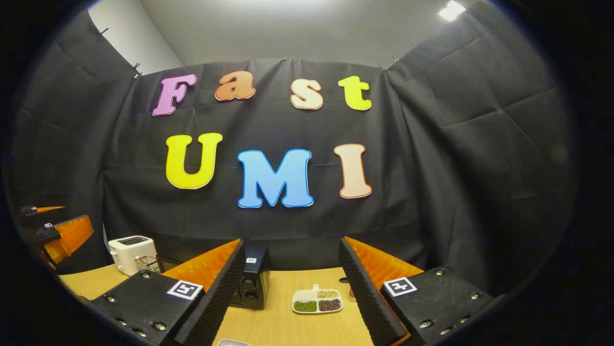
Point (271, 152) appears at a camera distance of 86 cm.
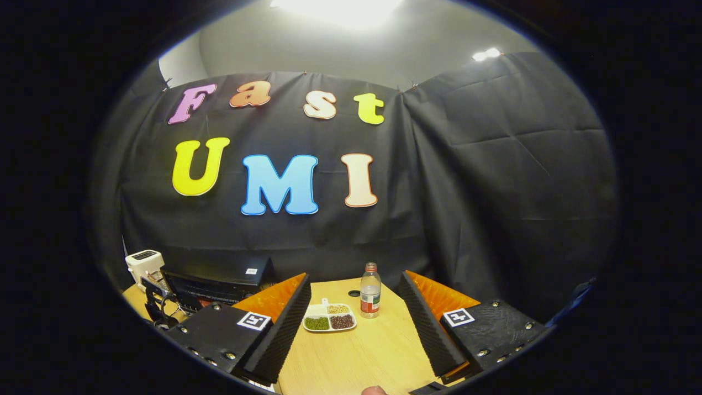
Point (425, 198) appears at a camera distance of 89 cm.
